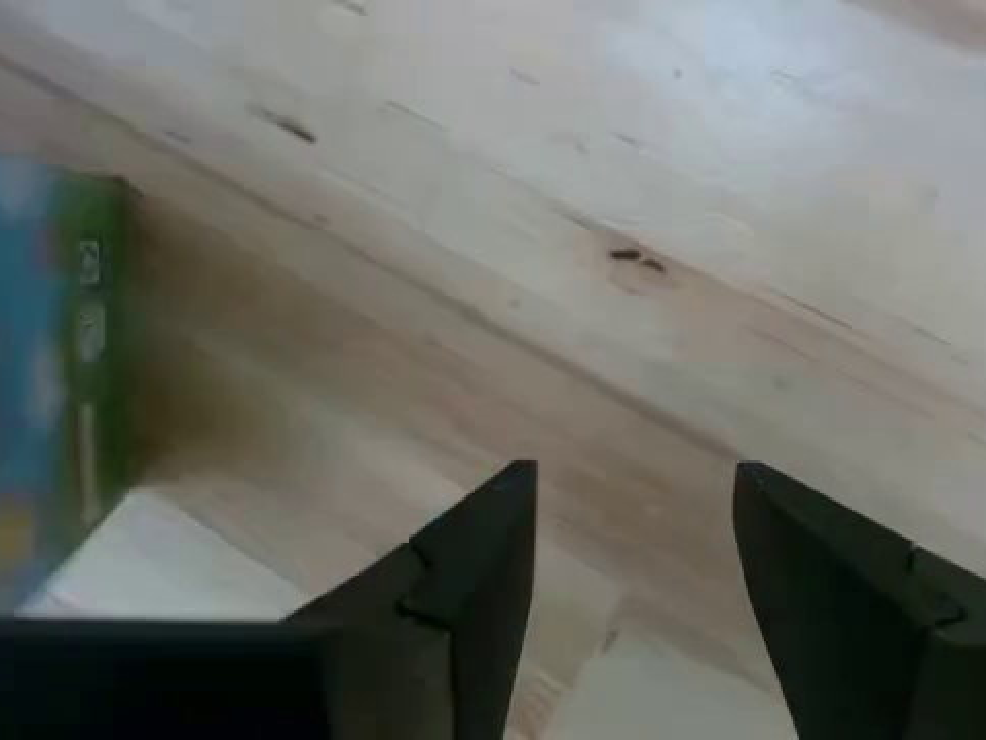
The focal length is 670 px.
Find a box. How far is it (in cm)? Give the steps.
Position in the image: (23, 430)
Opposite edges: (23, 159), (23, 599)
Size in pixels = 599 - 159 = 440 px
True size ≈ 8.0 cm
Depth = focal length * true size / size in pixels = 670 * 8.0 / 440 = 12.2 cm
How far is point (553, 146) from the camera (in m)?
0.12
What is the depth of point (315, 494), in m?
0.15
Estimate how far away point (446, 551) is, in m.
0.07
